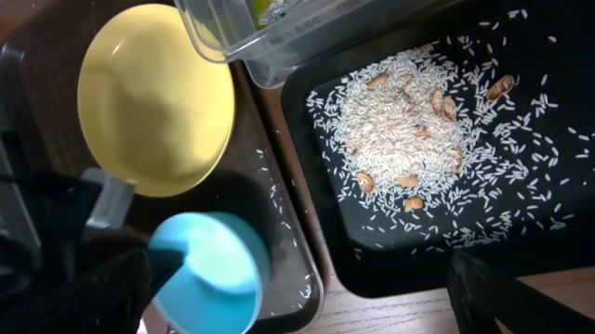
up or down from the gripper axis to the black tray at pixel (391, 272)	down
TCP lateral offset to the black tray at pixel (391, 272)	right 82mm
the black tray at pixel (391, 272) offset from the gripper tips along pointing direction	125mm
